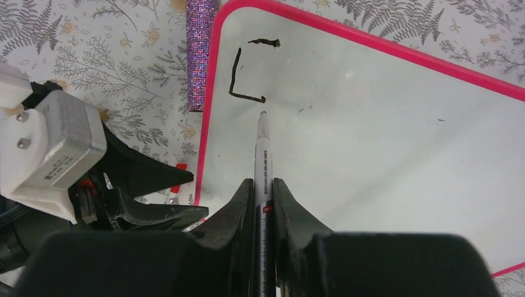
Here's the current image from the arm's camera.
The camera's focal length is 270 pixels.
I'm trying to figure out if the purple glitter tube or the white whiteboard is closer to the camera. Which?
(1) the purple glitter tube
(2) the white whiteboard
2
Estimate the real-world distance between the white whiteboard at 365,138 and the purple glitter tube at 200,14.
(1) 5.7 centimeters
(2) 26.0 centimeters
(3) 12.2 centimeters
2
